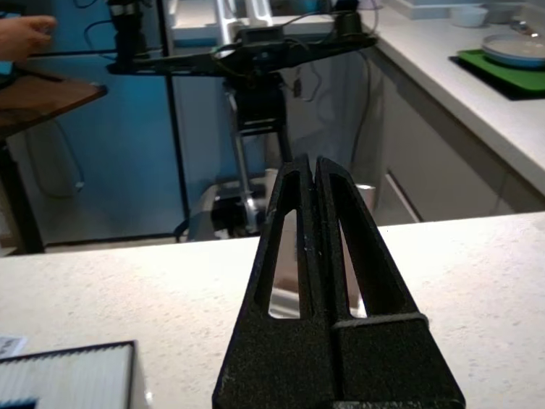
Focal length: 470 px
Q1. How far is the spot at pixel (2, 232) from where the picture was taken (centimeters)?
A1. approximately 189.3 cm

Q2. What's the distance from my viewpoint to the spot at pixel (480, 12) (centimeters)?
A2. approximately 149.8 cm

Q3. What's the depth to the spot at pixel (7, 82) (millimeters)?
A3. approximately 1205 mm

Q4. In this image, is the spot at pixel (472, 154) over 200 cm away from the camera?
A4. no

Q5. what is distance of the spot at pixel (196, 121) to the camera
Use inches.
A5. approximately 70.6 in

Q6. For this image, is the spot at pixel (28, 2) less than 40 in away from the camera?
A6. no

